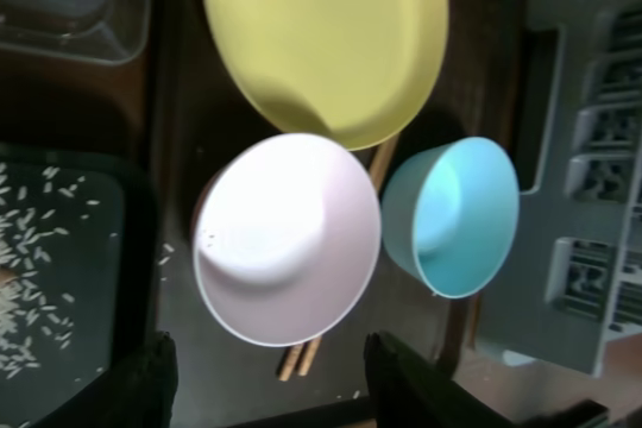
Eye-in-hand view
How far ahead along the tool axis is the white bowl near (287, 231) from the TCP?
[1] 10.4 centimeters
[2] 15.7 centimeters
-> 2
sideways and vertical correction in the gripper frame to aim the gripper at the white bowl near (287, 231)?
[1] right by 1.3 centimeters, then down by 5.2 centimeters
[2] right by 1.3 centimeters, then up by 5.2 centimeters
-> 1
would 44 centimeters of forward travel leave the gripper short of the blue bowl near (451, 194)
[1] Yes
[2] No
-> 2
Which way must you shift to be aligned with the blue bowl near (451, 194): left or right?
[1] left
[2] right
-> 2
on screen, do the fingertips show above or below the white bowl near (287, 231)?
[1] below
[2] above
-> 1
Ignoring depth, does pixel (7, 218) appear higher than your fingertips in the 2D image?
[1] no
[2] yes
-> 2
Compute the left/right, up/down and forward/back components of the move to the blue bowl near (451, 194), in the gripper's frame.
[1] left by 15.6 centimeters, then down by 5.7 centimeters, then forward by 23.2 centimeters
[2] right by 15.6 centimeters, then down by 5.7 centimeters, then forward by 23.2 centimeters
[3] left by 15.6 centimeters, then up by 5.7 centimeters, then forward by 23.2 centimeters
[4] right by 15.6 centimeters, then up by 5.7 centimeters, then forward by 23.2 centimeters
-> 2
